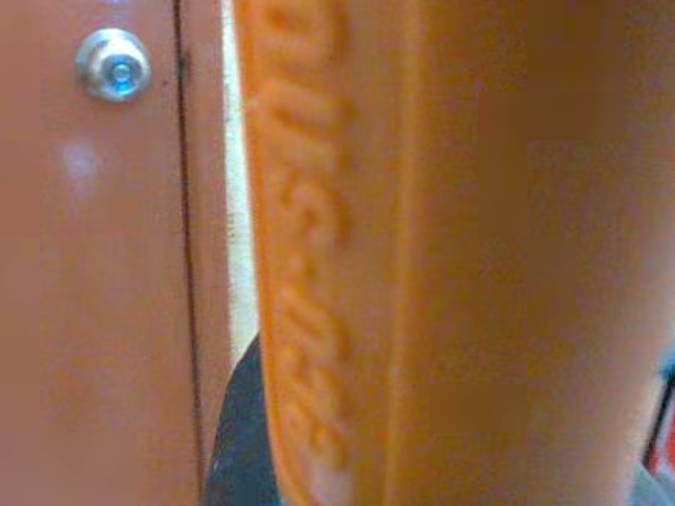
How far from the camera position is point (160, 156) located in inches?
21.50

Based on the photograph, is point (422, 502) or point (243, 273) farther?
point (243, 273)

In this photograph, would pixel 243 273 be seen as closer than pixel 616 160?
No

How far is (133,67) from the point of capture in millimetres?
499

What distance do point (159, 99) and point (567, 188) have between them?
522 millimetres

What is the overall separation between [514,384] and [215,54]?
0.51 metres

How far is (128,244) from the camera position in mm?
577

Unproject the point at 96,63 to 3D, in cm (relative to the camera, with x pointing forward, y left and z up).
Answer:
(48.7, 19.3, 15.2)

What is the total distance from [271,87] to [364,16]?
0.01 meters

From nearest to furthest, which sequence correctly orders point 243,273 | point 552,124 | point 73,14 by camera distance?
point 552,124, point 73,14, point 243,273

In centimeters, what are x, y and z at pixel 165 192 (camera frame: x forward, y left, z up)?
(56.5, 15.8, 5.5)

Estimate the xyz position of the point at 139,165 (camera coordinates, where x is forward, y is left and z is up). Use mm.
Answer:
(545, 175, 78)

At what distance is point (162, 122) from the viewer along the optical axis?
532 mm

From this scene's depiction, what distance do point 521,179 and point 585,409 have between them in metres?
0.02

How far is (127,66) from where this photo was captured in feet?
1.63

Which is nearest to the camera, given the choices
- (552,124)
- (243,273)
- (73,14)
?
(552,124)

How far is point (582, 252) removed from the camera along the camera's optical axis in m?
0.05

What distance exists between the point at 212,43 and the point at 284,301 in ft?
1.63

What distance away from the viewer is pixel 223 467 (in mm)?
74

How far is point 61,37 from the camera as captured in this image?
0.47 meters

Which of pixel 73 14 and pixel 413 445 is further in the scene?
pixel 73 14

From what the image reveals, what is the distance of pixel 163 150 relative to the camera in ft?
1.78
